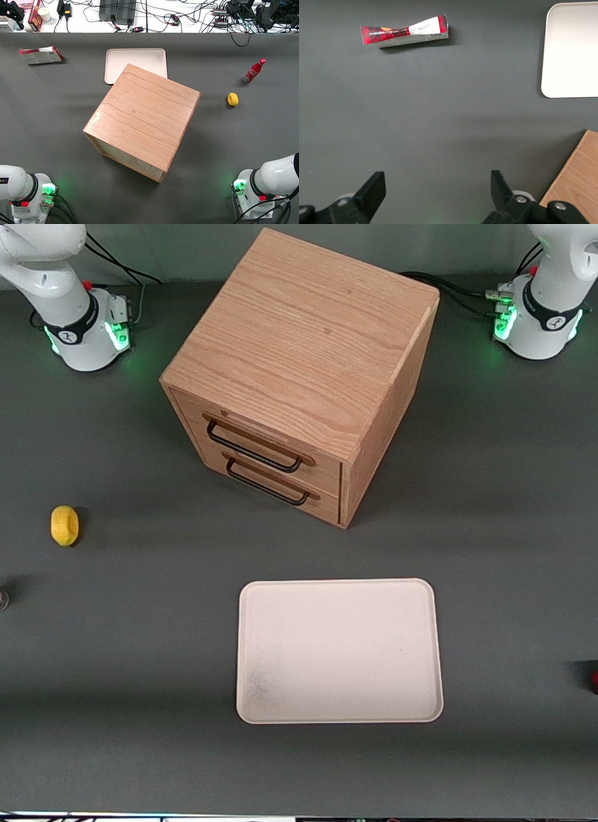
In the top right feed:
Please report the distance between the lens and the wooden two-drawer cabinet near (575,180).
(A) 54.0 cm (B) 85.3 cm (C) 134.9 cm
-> A
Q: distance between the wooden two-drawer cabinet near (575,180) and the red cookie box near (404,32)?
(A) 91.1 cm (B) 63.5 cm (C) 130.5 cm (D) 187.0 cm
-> B
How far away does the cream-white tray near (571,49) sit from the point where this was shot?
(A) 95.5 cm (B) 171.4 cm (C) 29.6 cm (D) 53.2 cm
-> D
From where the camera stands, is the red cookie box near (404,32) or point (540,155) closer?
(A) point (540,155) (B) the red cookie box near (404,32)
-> B
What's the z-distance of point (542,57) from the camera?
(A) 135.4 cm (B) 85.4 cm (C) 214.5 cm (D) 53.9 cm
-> D
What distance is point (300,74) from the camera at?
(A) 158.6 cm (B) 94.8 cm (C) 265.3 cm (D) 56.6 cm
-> D
